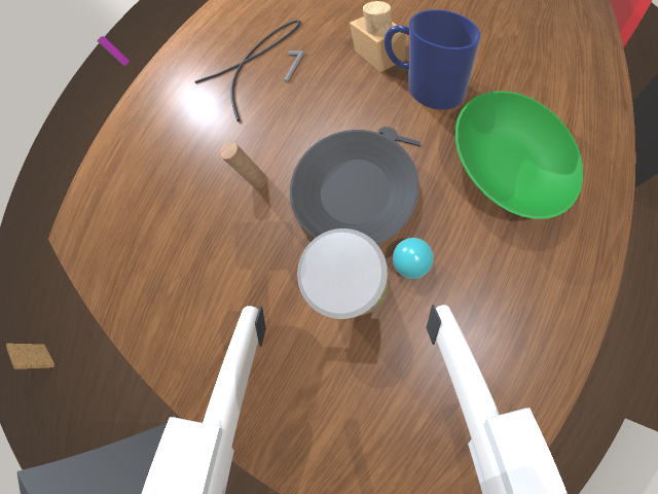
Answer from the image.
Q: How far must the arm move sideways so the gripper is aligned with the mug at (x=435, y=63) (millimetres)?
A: 108 millimetres right
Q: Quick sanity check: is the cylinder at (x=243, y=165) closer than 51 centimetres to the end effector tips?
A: yes
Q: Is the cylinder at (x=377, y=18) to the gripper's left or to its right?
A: right
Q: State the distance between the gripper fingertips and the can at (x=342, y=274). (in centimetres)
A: approx. 5 centimetres
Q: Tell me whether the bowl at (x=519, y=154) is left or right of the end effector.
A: right
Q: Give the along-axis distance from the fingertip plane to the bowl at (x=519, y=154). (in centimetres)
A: approx. 20 centimetres
